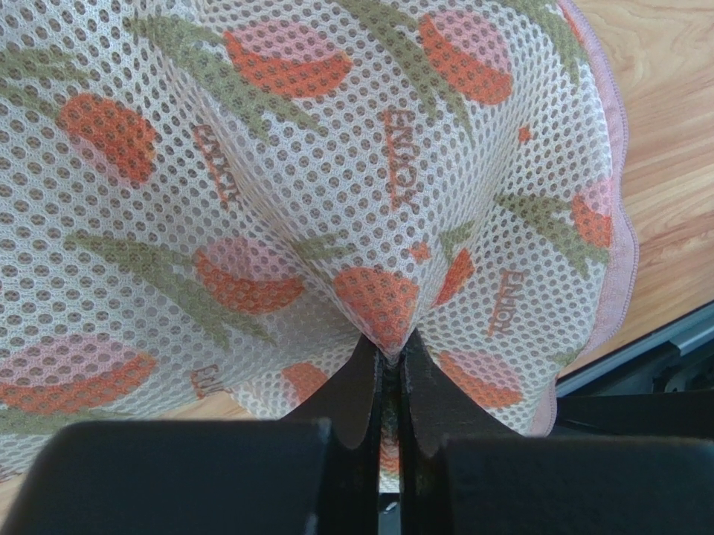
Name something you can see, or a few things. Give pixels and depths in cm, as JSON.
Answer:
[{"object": "bag", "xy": [303, 167], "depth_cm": 10.6}]

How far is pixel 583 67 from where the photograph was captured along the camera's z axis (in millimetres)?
126

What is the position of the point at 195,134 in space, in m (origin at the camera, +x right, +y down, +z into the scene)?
(-0.037, -0.031, 0.115)

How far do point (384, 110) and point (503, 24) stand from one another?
3.9cm

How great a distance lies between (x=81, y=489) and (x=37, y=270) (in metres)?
0.100

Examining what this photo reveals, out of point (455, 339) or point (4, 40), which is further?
point (455, 339)

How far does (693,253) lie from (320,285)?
287 mm

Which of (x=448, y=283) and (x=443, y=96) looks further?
(x=448, y=283)

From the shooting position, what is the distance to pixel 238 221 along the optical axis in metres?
0.120

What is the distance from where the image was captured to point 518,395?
0.151m

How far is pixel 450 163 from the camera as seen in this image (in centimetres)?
11.0

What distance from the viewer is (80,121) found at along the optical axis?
113mm

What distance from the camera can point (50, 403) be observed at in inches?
4.79

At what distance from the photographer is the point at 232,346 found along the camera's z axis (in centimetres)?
13.5

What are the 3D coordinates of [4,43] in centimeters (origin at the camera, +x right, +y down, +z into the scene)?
(-7.3, -4.6, 10.5)

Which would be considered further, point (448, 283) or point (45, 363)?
point (448, 283)

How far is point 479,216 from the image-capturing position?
132mm

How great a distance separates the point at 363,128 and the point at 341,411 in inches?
2.40
